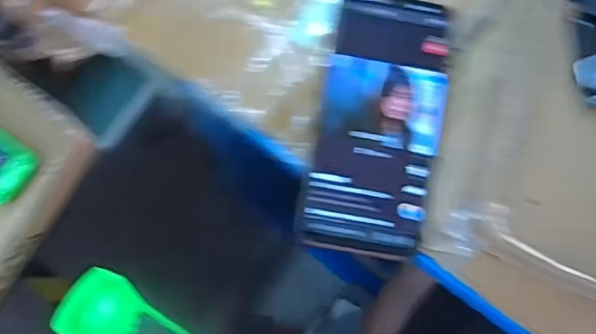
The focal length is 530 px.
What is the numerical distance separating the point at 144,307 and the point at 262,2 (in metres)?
0.229

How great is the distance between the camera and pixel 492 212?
26.5 centimetres

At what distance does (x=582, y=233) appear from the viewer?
0.349 meters

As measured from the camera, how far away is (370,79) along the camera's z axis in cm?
33.7

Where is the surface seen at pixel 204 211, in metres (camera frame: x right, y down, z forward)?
(-0.193, 0.092, 1.077)

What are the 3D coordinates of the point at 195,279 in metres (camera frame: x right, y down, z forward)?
(-0.209, 0.229, 1.061)

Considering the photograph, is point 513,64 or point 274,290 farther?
point 274,290

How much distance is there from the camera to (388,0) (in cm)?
34.6

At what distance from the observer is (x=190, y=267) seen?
1.060 m

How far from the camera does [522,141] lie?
1.198ft

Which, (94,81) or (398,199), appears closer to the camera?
(398,199)

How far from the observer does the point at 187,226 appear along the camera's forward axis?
1.062 m

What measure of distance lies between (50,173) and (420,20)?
0.253 m

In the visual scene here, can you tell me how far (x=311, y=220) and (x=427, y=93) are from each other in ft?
0.356

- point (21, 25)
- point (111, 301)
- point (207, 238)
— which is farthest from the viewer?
point (207, 238)

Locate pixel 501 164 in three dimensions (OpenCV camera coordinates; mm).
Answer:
(138, -1, 370)

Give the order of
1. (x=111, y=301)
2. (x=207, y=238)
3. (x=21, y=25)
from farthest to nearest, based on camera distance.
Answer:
(x=207, y=238) > (x=111, y=301) > (x=21, y=25)

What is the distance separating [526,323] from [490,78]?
6.32 inches

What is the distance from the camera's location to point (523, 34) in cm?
35.8

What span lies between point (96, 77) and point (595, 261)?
0.361 meters

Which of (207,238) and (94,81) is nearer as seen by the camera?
(94,81)

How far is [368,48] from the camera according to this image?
1.131 feet

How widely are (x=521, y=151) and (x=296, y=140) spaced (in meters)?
0.153
